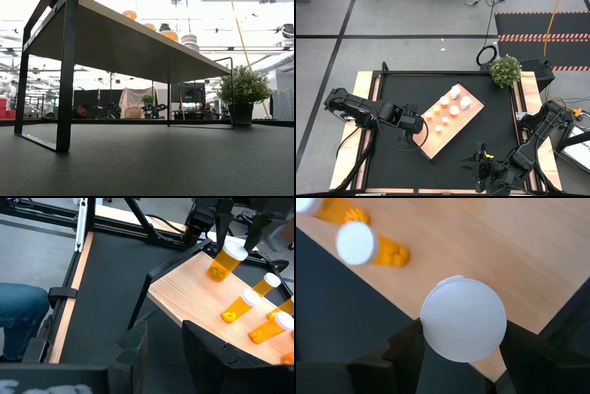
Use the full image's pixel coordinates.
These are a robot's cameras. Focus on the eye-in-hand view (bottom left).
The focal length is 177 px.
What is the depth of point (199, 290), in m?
0.32
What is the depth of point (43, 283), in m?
1.37
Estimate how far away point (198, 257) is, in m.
0.38
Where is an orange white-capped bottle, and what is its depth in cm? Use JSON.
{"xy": [225, 260], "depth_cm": 30.8}
